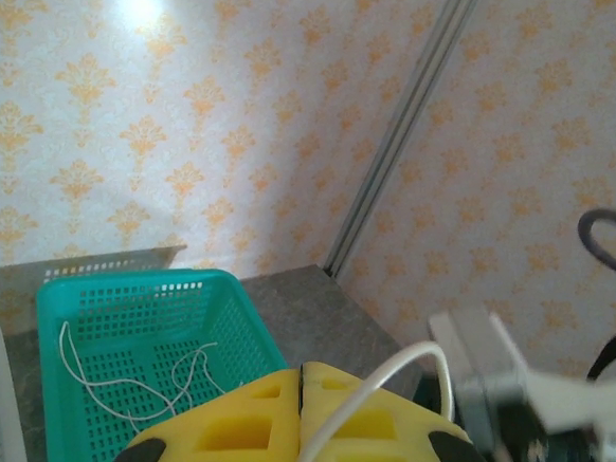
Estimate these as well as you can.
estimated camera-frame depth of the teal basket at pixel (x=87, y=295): 532 millimeters
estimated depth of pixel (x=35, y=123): 436 millimeters
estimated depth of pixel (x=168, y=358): 594 millimeters
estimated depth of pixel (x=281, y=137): 667 millimeters
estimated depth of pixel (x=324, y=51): 617 millimeters
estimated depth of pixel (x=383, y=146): 837 millimeters
